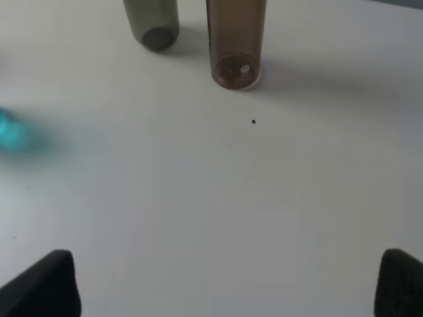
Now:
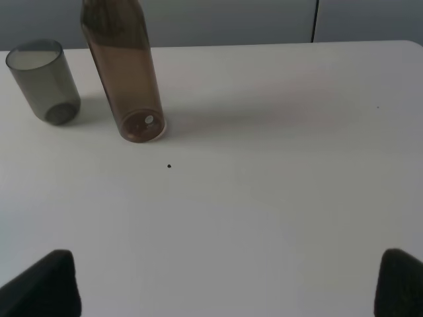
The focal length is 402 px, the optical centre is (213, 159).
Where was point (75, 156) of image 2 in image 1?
[164, 87]
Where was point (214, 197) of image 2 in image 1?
[292, 167]
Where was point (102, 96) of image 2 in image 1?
[204, 28]
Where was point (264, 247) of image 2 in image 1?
[332, 234]
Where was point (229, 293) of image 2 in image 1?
[285, 269]
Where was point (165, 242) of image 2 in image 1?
[233, 200]
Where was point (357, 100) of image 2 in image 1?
out of view
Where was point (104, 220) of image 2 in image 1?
[179, 162]
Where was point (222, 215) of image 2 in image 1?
[296, 189]
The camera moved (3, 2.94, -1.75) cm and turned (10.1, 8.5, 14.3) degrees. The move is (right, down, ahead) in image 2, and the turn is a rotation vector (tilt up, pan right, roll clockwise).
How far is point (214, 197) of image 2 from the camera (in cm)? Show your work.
In image 1: (292, 167)
Lens distortion: small
Without the rotation = (292, 167) rotated by (-10.1, -8.5, -14.3) degrees = (241, 225)
Parallax in y = 225 - 197 = 28 px
Pixels from centre = 225 - 159 = 66 px
Depth = (focal length * move down - pixels from centre * move ahead) / parallax = (402 * 2.94 - 66 * (-1.75)) / 28 = (1181.88 - (-115.5)) / 28 = 1297.38 / 28 = 46.3 cm
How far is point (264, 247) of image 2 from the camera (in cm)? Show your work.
In image 1: (332, 234)
Lens distortion: small
Without the rotation = (332, 234) rotated by (-10.1, -8.5, -14.3) degrees = (297, 281)
Parallax in y = 281 - 247 = 34 px
Pixels from centre = 281 - 159 = 122 px
Depth = (focal length * move down - pixels from centre * move ahead) / parallax = (402 * 2.94 - 122 * (-1.75)) / 34 = (1181.88 - (-213.5)) / 34 = 1395.38 / 34 = 41.0 cm
